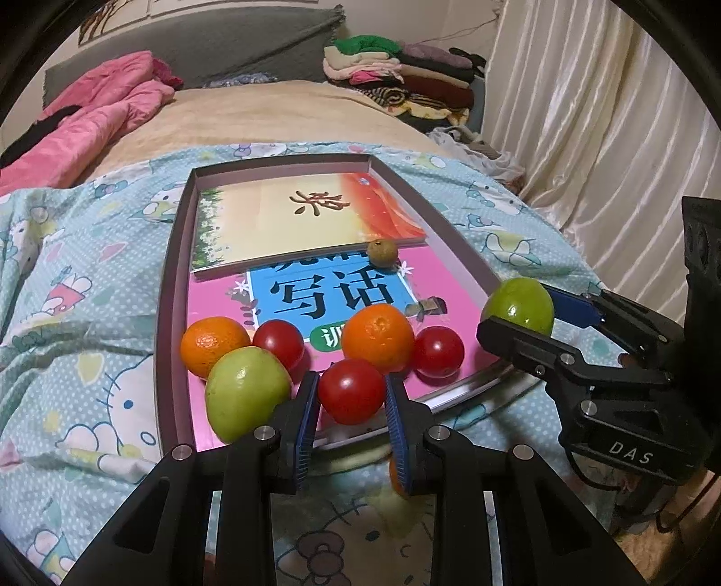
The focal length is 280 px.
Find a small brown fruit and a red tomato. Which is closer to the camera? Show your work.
Small brown fruit: at (382, 253), depth ~ 20.8 cm
Red tomato: at (352, 391), depth ~ 10.6 cm
Comparison: 10.6 < 20.8
Closer to the camera: red tomato
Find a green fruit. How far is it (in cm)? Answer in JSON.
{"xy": [246, 392], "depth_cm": 9.9}
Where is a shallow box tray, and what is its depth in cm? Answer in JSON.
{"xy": [171, 253], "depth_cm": 16.6}
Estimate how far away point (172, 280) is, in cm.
15.9
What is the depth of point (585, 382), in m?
0.08
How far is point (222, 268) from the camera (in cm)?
18.8
